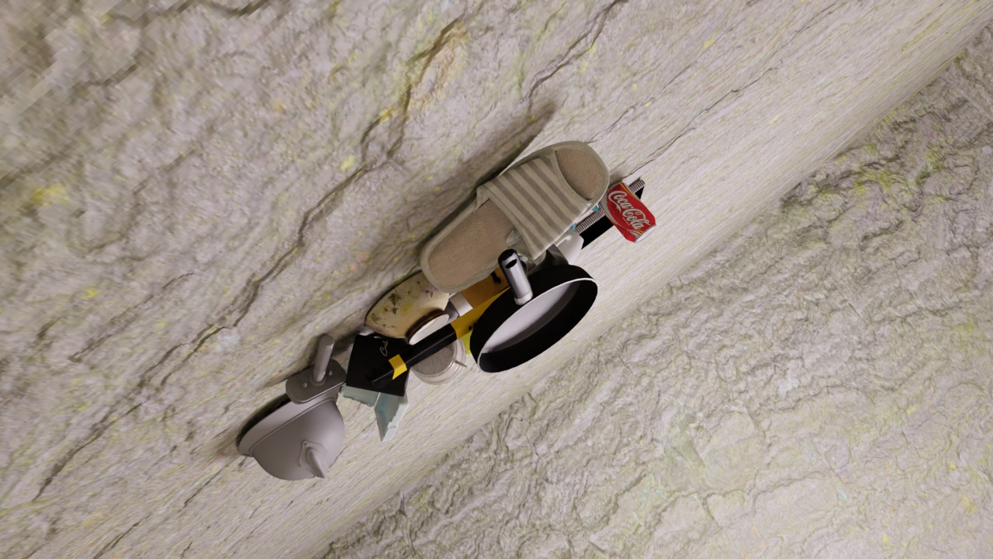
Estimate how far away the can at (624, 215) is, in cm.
127.8
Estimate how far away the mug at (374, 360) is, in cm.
107.6
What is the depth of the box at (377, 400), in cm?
118.3
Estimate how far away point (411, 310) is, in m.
1.025
